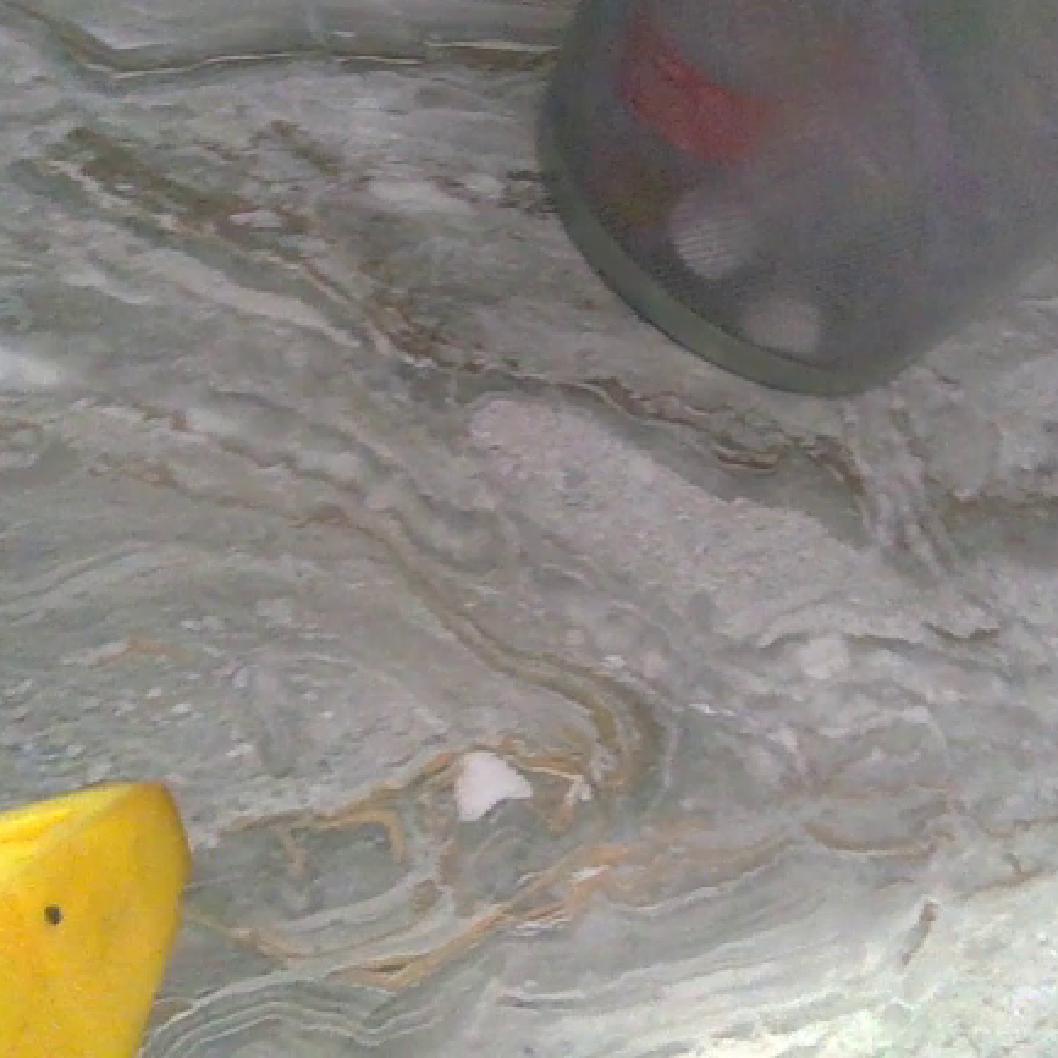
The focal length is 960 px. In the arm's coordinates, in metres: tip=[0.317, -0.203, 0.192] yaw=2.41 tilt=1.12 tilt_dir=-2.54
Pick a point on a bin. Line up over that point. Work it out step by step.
Bin: at (875, 130)
Going straight down, the gripper lands at: (322, 1014)
Offset right in the image ~ 0.104 m
Offset up in the image ~ 0.242 m
Image right, in the arm's axes = (cos(yaw), sin(yaw)) = (cos(2.41), sin(2.41)) = (-0.744, 0.668)
Image up, in the arm's axes = (-sin(yaw), cos(yaw)) = (-0.668, -0.744)
Move = offset right * image right + offset up * image up = 0.104 * (-0.744, 0.668) + 0.242 * (-0.668, -0.744) = (-0.239, -0.111) m
New position = tip + move = (0.317, -0.203) + (-0.239, -0.111) = (0.078, -0.314) m
Distance to move = sqrt((-0.239)**2 + (-0.111)**2) = 0.264 m
Already lined up (within 0.02 m)? 0.264 >= 0.02, so no
